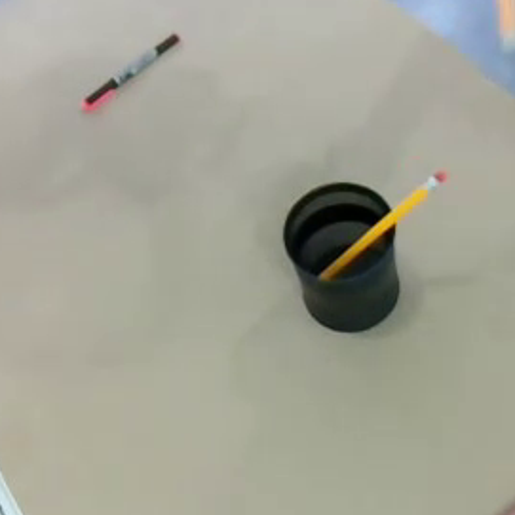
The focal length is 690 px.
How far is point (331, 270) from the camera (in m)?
0.504
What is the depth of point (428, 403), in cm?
54.0
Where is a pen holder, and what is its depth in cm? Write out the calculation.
Location: (333, 213)
Opposite edges: (327, 185), (360, 329)
Span in the image = √((360 - 327)² + (329 - 185)²) = 148 px
True span ≈ 11.9 cm
Depth = focal length · true span / span in the image = 690 · 11.9 / 148 = 55.5 cm
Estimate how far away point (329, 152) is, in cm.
63.3
